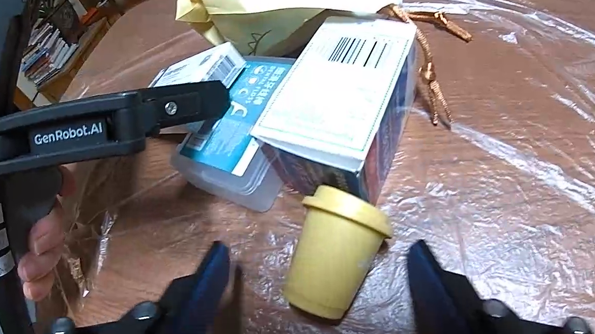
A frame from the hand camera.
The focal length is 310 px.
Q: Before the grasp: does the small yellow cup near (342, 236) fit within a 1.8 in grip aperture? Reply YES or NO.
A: YES
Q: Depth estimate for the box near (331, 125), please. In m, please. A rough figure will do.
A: 0.11 m
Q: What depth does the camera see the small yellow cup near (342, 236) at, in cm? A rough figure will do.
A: 10 cm
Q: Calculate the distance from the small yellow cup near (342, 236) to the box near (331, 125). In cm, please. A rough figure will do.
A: 4 cm
